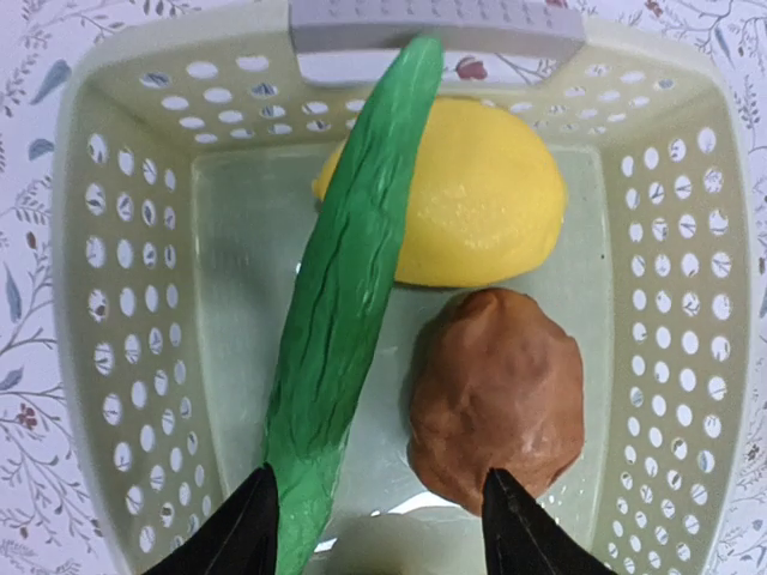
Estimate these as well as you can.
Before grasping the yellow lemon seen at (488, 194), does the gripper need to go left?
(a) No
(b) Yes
a
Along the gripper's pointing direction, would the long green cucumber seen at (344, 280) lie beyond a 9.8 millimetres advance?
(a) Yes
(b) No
a
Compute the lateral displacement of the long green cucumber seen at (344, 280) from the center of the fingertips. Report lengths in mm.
left: 8 millimetres
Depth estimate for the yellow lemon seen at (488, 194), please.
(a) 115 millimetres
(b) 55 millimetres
a
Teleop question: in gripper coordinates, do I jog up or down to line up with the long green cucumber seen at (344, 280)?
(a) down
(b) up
b
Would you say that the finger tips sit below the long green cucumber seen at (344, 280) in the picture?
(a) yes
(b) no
a
